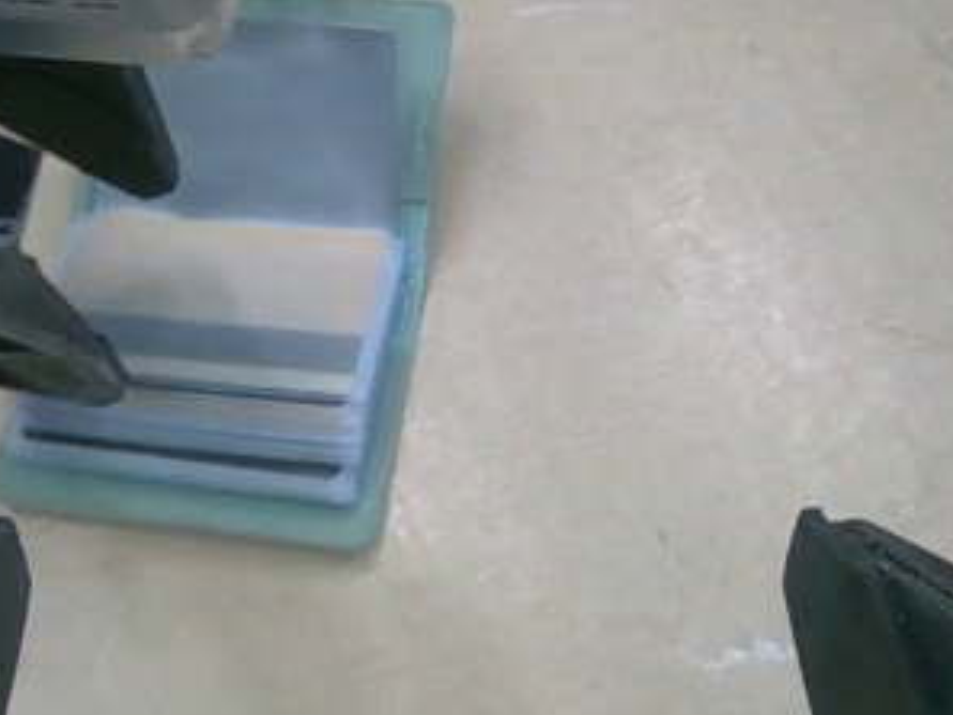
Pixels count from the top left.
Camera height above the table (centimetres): 33.9
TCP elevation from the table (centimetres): 19.6
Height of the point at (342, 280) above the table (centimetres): 1.9
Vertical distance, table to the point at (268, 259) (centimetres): 1.8
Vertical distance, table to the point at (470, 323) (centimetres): 0.0
